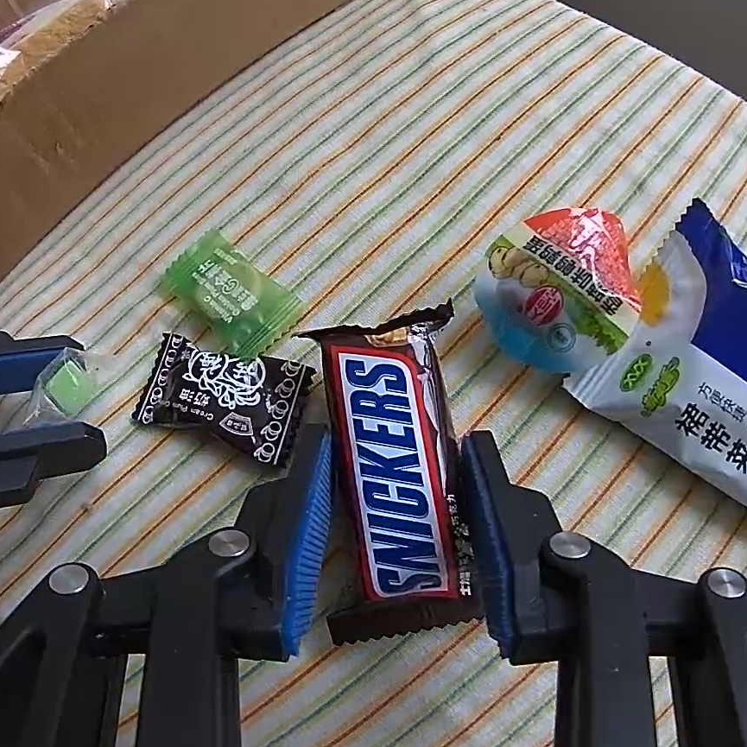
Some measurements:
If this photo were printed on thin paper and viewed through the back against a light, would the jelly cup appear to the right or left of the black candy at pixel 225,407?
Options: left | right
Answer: left
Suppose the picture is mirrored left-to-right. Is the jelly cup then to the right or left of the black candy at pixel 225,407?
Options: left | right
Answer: left
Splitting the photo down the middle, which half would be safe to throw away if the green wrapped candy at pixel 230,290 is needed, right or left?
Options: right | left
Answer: right
